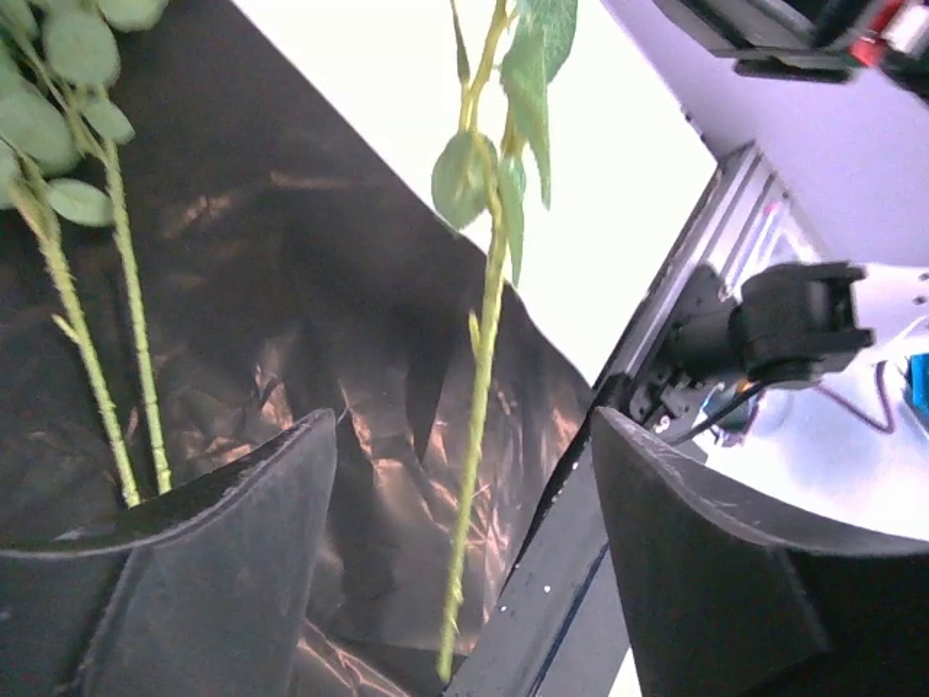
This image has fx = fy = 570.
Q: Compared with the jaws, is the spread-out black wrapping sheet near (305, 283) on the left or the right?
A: Left.
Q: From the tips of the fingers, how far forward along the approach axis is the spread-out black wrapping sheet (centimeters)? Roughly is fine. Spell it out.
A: Seventeen centimetres.
